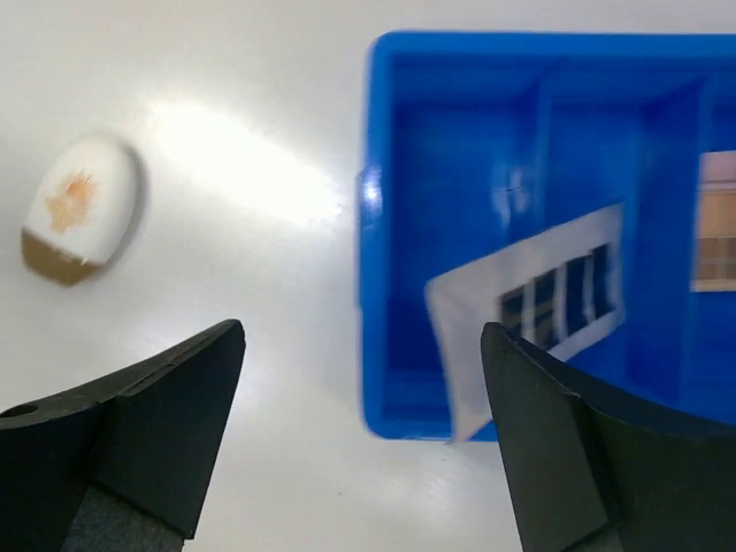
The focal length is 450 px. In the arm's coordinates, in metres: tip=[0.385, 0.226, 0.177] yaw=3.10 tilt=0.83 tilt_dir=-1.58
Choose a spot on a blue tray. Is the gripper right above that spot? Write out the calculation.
Blue tray: pixel (606, 120)
Where the gripper would land: (373, 304)
Gap right in the picture ≈ 0.145 m
Gap up in the picture ≈ 0.110 m
Picture right, in the arm's axes = (cos(yaw), sin(yaw)) = (cos(3.10), sin(3.10)) = (-0.999, 0.042)
Picture up, in the arm's axes = (-sin(yaw), cos(yaw)) = (-0.042, -0.999)
Move = gap right · picture right + gap up · picture up = 0.145 · (-0.999, 0.042) + 0.110 · (-0.042, -0.999) = (-0.149, -0.104) m
Target = tip + move = (0.385, 0.226) + (-0.149, -0.104) = (0.236, 0.122) m
Length of the move = √((-0.149)² + (-0.104)²) = 0.182 m
Lined up (within 0.02 m)? 0.182 ≥ 0.02, so no
